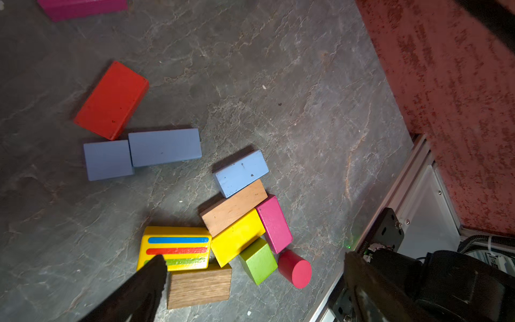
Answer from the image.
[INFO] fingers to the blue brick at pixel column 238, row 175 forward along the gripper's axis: 10.9 cm
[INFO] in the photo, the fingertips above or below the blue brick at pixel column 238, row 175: below
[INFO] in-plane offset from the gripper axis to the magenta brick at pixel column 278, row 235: right: 2.7 cm, then down: 8.6 cm
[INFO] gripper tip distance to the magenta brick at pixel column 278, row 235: 13.0 cm
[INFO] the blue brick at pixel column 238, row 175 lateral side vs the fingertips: left
